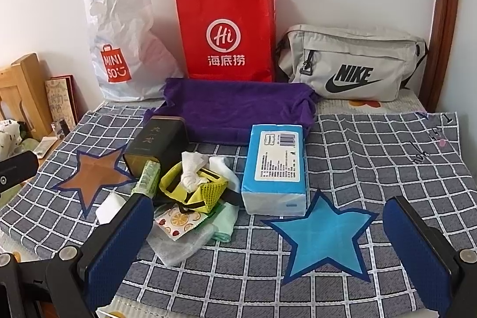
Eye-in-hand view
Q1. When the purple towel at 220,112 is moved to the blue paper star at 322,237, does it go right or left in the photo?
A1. right

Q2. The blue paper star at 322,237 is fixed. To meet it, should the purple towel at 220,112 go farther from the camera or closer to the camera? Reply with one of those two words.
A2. closer

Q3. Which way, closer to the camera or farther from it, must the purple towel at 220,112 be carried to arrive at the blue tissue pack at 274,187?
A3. closer

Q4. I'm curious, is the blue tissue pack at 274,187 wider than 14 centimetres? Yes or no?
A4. No.

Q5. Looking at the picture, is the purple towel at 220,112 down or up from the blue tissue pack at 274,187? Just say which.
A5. up

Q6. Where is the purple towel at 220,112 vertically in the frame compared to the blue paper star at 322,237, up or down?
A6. up

